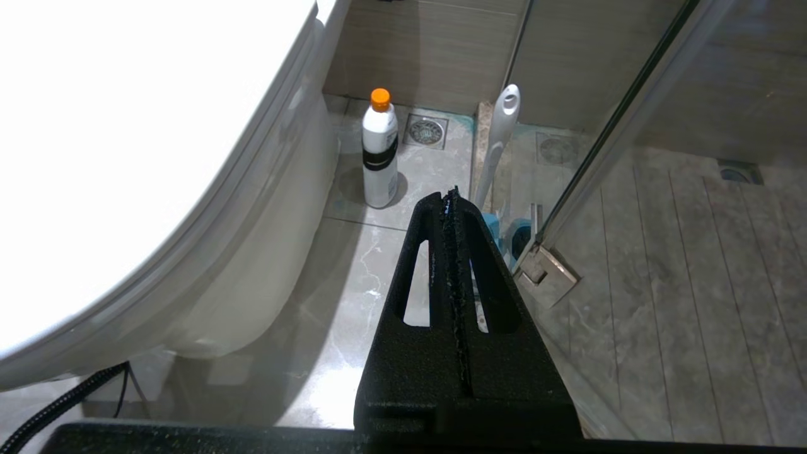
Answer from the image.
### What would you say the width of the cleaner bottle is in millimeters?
Approx. 63 millimeters.

